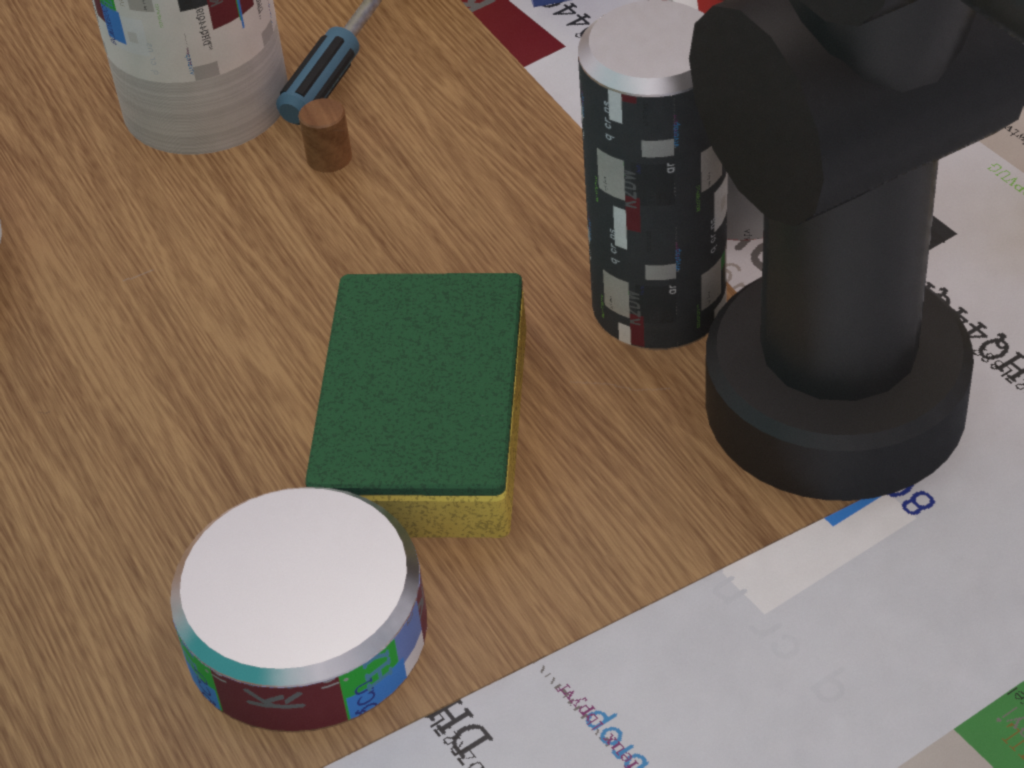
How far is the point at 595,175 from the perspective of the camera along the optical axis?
0.75 m

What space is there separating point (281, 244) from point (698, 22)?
26.5 centimetres

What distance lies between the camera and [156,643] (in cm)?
72.3

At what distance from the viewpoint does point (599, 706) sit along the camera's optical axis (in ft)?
2.27

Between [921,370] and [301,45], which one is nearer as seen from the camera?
[921,370]

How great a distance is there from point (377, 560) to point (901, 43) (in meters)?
0.24

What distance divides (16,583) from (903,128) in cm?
35.5

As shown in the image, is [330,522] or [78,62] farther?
[78,62]

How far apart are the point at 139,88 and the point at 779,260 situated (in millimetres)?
324

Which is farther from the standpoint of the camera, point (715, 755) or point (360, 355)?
point (360, 355)

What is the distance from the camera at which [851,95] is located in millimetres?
620

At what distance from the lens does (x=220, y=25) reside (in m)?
0.86

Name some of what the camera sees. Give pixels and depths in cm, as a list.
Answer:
- screwdriver [324, 64]: 91.7 cm

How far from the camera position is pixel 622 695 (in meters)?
0.69

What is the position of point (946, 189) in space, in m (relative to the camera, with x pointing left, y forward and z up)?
(-0.181, 0.859, 0.081)

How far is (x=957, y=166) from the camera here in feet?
2.85

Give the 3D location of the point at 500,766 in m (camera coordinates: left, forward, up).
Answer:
(0.004, 0.679, -0.126)

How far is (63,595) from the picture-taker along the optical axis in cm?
74.1
